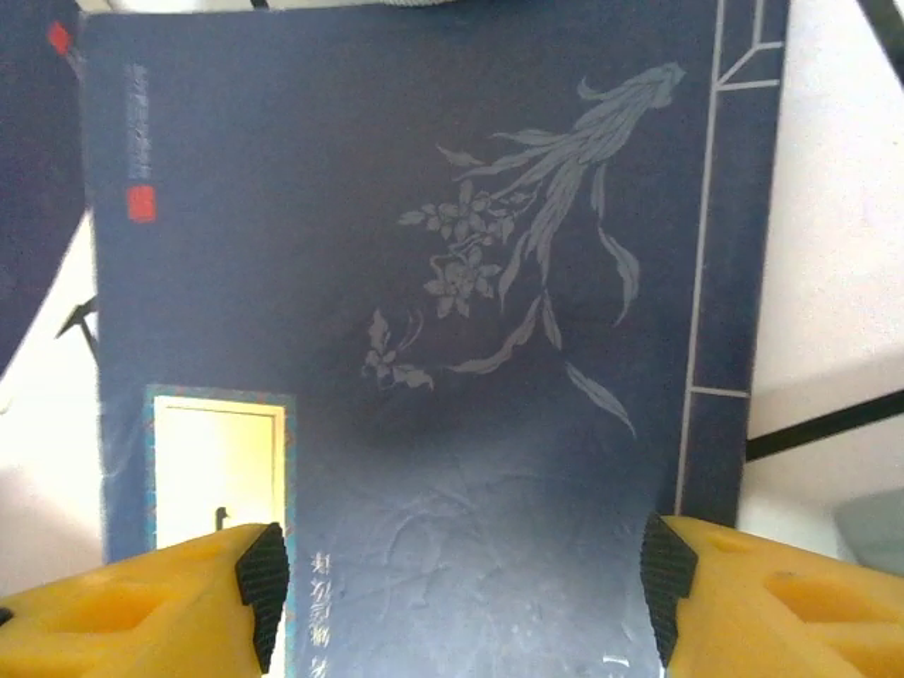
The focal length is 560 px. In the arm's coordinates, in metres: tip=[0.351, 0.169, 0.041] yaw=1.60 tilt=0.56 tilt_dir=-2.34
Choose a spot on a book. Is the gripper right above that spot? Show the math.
Book: pixel (447, 243)
Spot straight below the gripper: (490, 523)
Gap right in the picture ≈ -0.006 m
Gap up in the picture ≈ 0.052 m
Picture right, in the arm's axes = (cos(yaw), sin(yaw)) = (cos(1.60), sin(1.60)) = (-0.029, 1.000)
Picture up, in the arm's axes = (-sin(yaw), cos(yaw)) = (-1.000, -0.029)
Move = gap right * picture right + gap up * picture up = -0.006 * (-0.029, 1.000) + 0.052 * (-1.000, -0.029) = (-0.052, -0.008) m
Target = tip + move = (0.351, 0.169) + (-0.052, -0.008) = (0.299, 0.161) m
Length of the move = sqrt((-0.052)^2 + (-0.008)^2) = 0.053 m
Lined up (within 0.02 m)? 0.053 >= 0.02, so no
